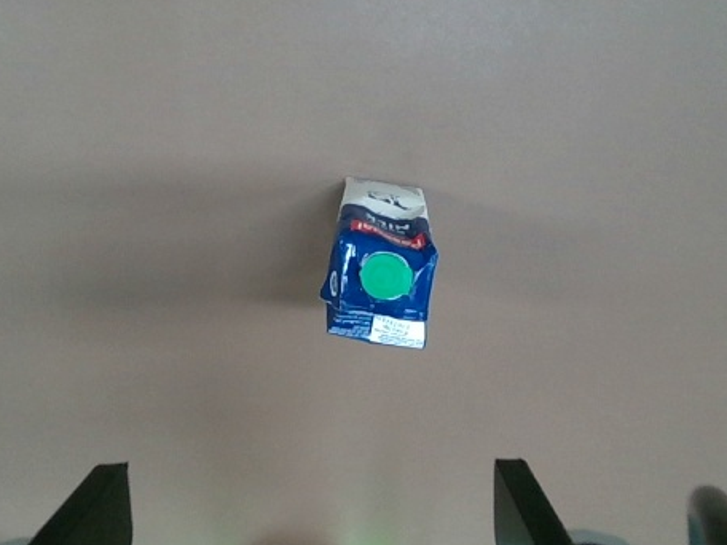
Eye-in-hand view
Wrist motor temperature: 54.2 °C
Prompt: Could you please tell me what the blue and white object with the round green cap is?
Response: It is a small milk carton.

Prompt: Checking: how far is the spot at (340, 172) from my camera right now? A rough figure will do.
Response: 59 cm

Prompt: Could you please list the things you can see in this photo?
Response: A milk carton, a plain surface and gripper fingers.

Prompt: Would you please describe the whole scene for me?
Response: A small blue and white carton with a green cap sits by itself on a plain greyish-beige surface. Soft shadows spread out on either side of it. Dark parts of the gripper are visible along the bottom edge of the photo.

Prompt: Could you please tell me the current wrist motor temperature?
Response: The wrist motor temperature is 54.2 °C.

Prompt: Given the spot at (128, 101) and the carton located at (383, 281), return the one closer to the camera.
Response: the carton located at (383, 281)

